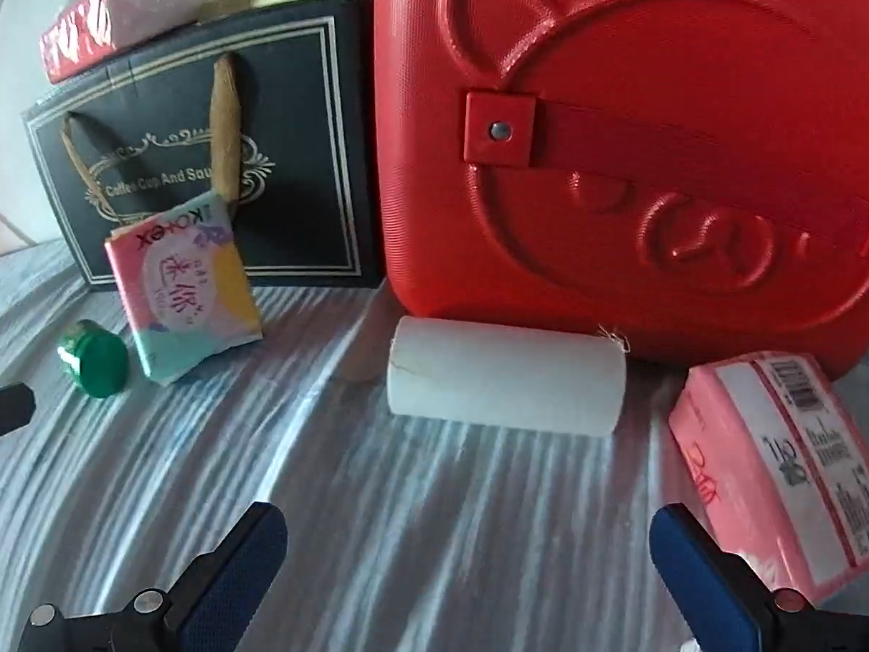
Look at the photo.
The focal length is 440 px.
Prompt: How wide must the gripper open to fit around the white paper roll?
Response: 4.3cm

Prompt: Need the white paper roll's length.
Response: 9.9cm

Prompt: I need to know which is nearer the camera, the red case at (650, 125) or the white paper roll.
Response: The red case

